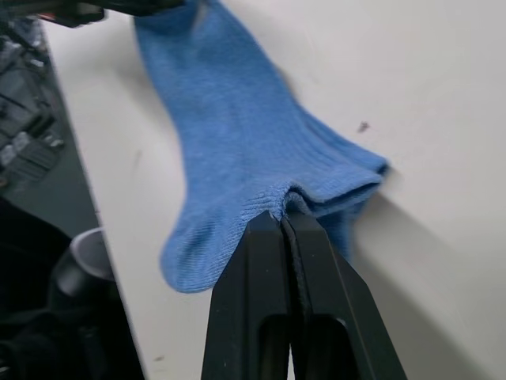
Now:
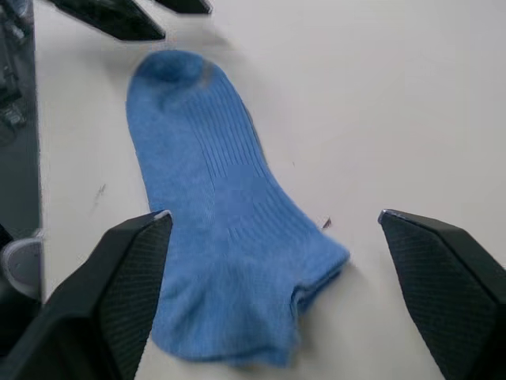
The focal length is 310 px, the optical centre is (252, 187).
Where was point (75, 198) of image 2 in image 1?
[113, 179]
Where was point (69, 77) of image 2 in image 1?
[85, 75]
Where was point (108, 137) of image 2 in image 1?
[131, 118]
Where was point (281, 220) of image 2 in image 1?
[304, 151]
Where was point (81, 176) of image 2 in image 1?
[114, 159]
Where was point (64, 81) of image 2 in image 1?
[82, 81]
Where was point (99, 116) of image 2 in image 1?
[118, 103]
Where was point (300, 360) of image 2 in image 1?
hidden
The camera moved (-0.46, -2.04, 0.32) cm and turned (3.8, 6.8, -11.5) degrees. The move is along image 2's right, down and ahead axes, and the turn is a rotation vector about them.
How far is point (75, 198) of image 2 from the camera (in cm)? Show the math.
Same point in image 1: (113, 179)
Lens distortion: small
Without the rotation = (113, 179) rotated by (-3.8, -6.8, 11.5) degrees = (69, 167)
Shift in y = 167 - 198 = -31 px
Pixels from centre = 167 - 187 = -20 px
Depth = (focal length * move down - pixels from centre * move ahead) / shift = (310 * (-2.04) - (-20) * 0.32) / (-31) = (-632.4 - (-6.4)) / (-31) = -626 / (-31) = 20.2 cm
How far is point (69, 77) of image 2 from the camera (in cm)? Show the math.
Same point in image 1: (85, 75)
Lens distortion: small
Without the rotation = (85, 75) rotated by (-3.8, -6.8, 11.5) degrees = (65, 55)
Shift in y = 55 - 77 = -22 px
Pixels from centre = 55 - 187 = -132 px
Depth = (focal length * move down - pixels from centre * move ahead) / shift = (310 * (-2.04) - (-132) * 0.32) / (-22) = (-632.4 - (-42.24)) / (-22) = -590.16 / (-22) = 26.8 cm
